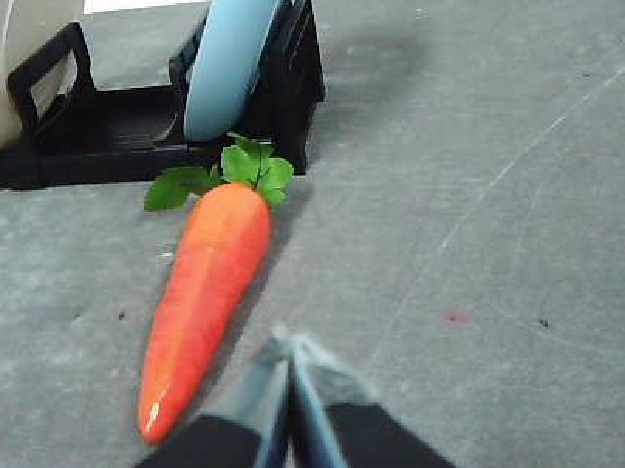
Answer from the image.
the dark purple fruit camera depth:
not visible
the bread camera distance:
can't see any bread
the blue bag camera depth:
not visible
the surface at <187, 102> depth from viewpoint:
390 millimetres
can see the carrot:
yes
